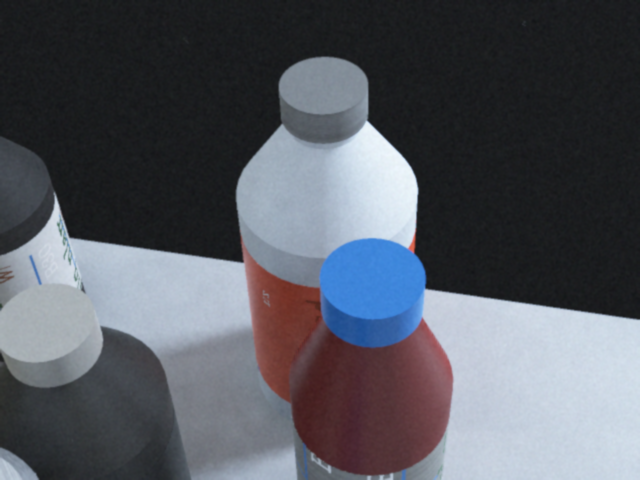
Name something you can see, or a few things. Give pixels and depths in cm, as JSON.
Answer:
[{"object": "bottle", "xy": [371, 372], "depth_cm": 29.8}]

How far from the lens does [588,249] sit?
955 millimetres

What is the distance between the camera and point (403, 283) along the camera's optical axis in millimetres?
289

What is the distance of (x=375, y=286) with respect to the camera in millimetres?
289

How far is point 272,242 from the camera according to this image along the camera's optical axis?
36.4 cm

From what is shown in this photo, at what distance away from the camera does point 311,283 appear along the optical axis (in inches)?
14.60

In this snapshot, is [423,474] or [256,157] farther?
[256,157]

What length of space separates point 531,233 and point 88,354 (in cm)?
70.0

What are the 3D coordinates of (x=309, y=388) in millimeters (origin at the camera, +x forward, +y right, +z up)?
(313, -3, -45)

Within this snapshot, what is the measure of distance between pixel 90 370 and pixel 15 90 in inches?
27.55

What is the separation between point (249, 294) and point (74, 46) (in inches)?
22.03

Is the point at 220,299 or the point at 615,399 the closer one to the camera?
the point at 615,399

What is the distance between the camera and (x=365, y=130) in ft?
1.176

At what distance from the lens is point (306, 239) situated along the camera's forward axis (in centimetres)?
35.9

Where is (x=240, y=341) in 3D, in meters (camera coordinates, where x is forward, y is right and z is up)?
(0.479, -0.037, -0.047)

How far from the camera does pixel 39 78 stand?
0.940 meters

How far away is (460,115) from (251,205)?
527mm

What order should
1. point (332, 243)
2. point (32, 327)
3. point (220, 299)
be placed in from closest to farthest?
point (32, 327), point (332, 243), point (220, 299)
